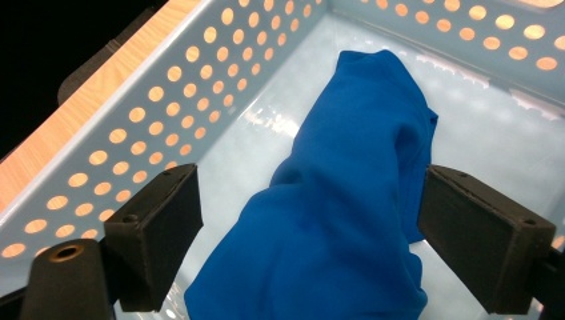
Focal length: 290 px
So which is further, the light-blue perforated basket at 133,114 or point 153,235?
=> the light-blue perforated basket at 133,114
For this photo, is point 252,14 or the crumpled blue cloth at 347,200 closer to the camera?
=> the crumpled blue cloth at 347,200
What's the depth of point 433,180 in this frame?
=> 8.8 cm
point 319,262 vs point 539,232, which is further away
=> point 319,262
